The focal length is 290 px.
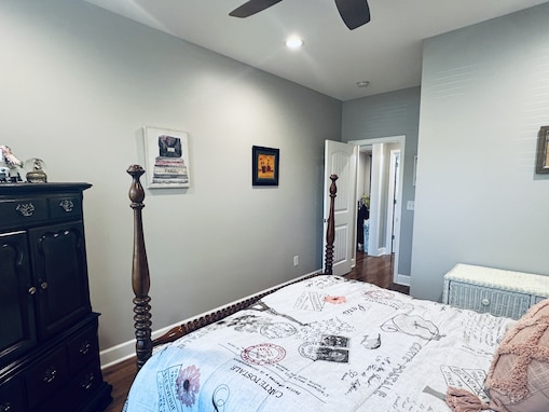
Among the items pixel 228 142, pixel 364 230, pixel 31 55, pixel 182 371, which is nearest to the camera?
pixel 182 371

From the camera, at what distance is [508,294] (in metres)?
2.03

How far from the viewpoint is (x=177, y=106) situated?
2.68m

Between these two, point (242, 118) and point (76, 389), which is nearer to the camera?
point (76, 389)

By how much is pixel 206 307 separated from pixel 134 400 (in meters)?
1.83

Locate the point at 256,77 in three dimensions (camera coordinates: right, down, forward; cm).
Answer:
(-20, -141, 336)

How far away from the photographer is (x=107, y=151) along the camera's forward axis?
7.45 feet

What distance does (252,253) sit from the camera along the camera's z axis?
343 cm

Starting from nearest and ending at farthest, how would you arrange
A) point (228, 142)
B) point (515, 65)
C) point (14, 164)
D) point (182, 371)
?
1. point (182, 371)
2. point (14, 164)
3. point (515, 65)
4. point (228, 142)

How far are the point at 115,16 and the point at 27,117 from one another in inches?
39.7

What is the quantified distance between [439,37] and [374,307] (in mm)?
2415

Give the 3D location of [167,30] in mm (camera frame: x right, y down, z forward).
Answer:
(-890, -1451, 2565)

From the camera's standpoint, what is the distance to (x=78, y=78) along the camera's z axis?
2138 millimetres

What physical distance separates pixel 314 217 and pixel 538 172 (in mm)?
2537

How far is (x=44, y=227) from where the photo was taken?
1538mm

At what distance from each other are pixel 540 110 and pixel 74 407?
370 centimetres

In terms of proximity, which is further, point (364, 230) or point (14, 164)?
point (364, 230)

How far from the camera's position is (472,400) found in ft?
2.83

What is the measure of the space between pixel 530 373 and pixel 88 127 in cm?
271

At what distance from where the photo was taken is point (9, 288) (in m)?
1.34

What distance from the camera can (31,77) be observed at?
6.37 feet

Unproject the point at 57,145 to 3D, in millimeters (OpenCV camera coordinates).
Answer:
(-1470, -405, 2037)

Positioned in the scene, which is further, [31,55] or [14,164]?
[31,55]
